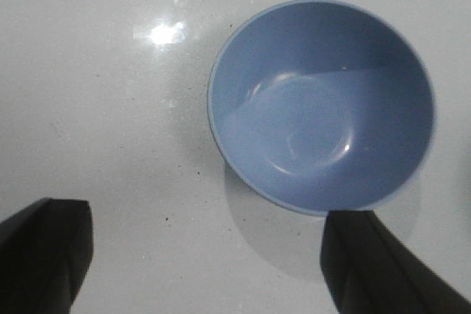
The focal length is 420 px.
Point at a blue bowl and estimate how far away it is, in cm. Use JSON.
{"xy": [322, 109], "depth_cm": 29.8}
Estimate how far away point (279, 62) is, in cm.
29.5
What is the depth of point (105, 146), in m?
0.298
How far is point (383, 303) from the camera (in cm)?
7.7
